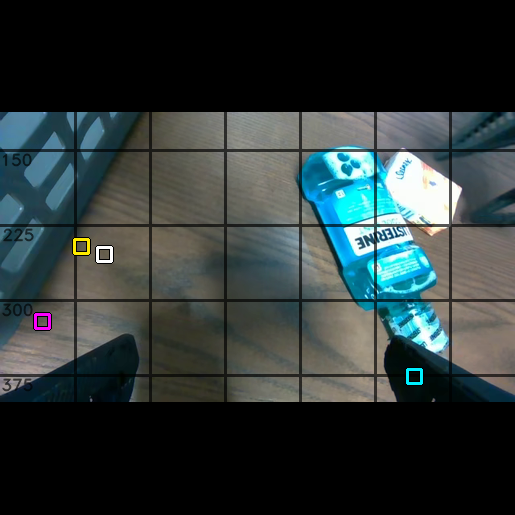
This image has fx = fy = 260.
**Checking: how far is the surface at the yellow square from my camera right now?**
181 mm.

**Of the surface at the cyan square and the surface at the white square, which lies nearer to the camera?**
The surface at the cyan square.

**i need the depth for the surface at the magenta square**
161 mm.

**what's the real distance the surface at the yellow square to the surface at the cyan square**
204 mm.

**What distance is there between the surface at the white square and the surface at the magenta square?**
53 mm.

